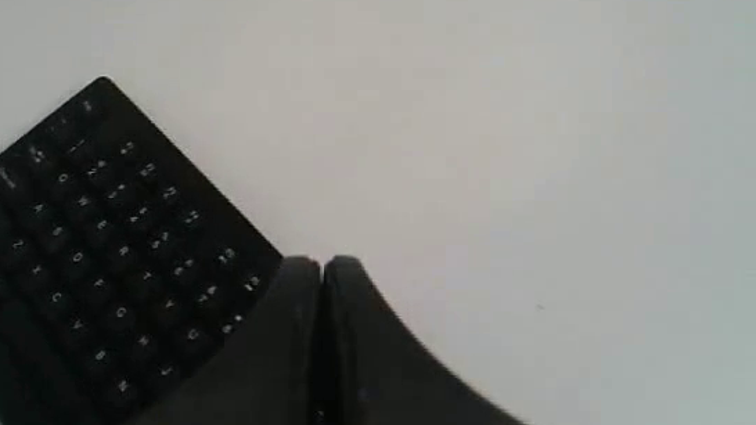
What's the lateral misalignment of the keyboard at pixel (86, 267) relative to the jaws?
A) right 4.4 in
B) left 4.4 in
B
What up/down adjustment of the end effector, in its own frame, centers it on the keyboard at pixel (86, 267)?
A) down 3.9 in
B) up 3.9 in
A
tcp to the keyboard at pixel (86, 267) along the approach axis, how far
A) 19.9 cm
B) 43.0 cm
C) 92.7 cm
A
